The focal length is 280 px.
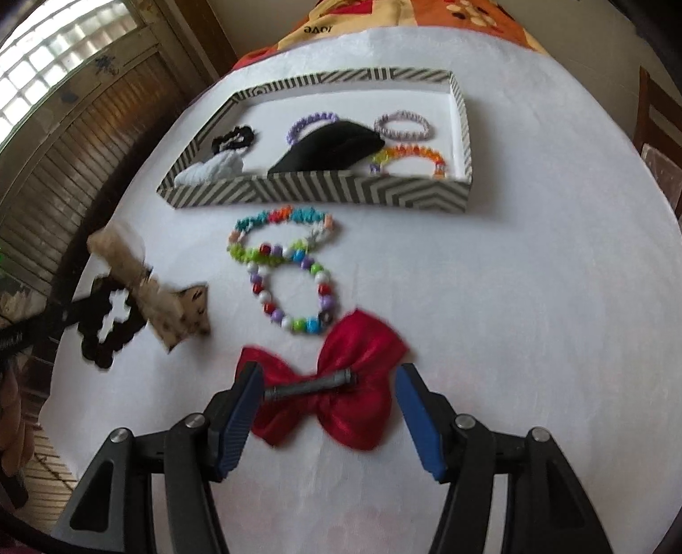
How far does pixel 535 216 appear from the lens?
0.603 ft

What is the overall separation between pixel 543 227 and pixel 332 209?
181 mm

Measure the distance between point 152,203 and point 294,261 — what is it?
0.917ft

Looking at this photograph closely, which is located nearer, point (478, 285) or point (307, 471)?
point (307, 471)

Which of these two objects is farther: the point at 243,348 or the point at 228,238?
the point at 228,238

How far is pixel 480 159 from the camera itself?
223 mm

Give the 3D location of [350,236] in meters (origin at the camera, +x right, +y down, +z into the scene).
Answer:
(0.007, -0.031, 0.209)

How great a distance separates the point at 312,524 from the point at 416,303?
0.162 metres

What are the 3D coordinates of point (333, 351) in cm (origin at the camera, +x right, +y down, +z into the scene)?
(-0.4, 4.5, 16.0)

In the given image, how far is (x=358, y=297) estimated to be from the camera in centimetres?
18.4

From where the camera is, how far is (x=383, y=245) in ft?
0.653

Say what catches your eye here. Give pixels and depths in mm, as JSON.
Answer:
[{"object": "red bow clip", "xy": [339, 393], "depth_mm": 142}]

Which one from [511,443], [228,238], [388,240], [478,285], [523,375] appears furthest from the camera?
[228,238]

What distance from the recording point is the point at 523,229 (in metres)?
0.181

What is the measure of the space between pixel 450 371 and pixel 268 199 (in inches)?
8.19

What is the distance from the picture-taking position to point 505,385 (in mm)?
136

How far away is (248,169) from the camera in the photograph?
11.15 inches

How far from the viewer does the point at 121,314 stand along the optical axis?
0.771ft
